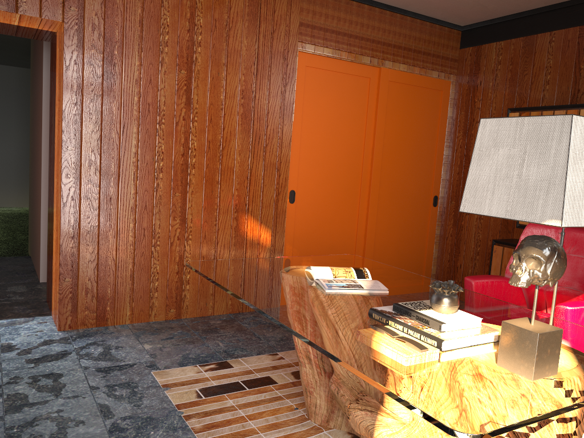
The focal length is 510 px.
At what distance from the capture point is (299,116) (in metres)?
4.06

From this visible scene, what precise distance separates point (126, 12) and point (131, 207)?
127 cm

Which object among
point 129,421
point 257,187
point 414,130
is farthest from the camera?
point 414,130

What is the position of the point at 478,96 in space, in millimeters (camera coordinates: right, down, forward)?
(1701, -1123, 4621)

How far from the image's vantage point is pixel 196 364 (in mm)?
2937

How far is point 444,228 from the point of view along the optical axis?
4959mm

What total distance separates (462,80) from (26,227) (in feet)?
29.5

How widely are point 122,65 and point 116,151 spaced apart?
55cm

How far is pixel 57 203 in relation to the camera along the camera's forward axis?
3.31 metres

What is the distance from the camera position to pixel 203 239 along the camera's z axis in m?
3.73

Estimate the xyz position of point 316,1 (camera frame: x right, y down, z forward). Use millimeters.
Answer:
(189, -1698, 3947)

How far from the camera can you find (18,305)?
3754mm

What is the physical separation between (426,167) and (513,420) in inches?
150

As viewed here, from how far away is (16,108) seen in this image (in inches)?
371

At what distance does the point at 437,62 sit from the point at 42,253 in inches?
155

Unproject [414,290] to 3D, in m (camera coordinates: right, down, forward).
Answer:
(0.58, 0.34, 2.41)

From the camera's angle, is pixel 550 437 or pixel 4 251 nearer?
pixel 550 437

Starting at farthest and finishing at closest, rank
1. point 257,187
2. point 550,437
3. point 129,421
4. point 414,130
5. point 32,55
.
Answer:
point 32,55 → point 414,130 → point 257,187 → point 129,421 → point 550,437

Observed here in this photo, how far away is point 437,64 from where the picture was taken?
4.68 metres

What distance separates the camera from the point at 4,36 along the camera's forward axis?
6.71m

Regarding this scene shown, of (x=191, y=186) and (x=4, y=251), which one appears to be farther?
(x=4, y=251)

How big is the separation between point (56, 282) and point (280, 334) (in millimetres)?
1539

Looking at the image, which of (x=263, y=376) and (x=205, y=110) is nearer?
(x=263, y=376)
